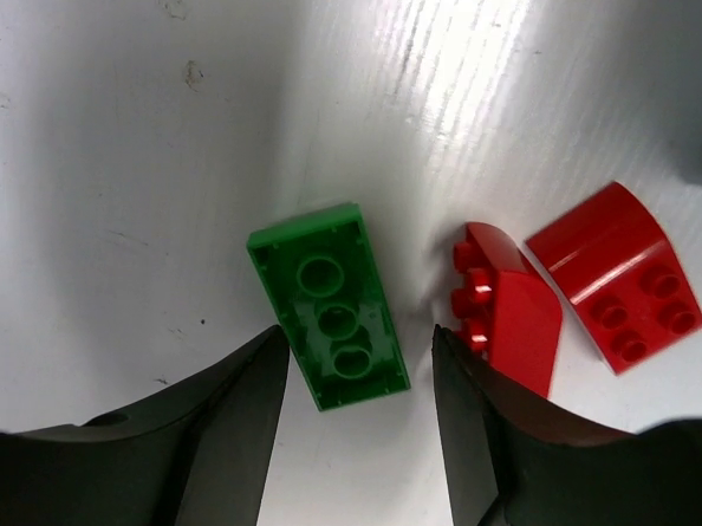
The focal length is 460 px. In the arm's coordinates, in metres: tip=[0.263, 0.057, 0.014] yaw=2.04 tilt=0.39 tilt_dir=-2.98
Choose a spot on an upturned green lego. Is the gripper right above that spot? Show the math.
Upturned green lego: at (331, 306)
Where the gripper would land: (358, 334)
Error right in the picture ≈ -0.008 m
Error up in the picture ≈ 0.017 m
Picture right, in the arm's axes = (cos(yaw), sin(yaw)) = (cos(2.04), sin(2.04)) = (-0.452, 0.892)
Picture up, in the arm's axes = (-sin(yaw), cos(yaw)) = (-0.892, -0.452)
Move = error right × picture right + error up × picture up = -0.008 × (-0.452, 0.892) + 0.017 × (-0.892, -0.452) = (-0.012, -0.015) m
Goal = tip + move = (0.263, 0.057) + (-0.012, -0.015) = (0.251, 0.042) m
Distance to move = √((-0.012)² + (-0.015)²) = 0.019 m
Lined up (within 0.02 m)? 0.019 < 0.02, so yes
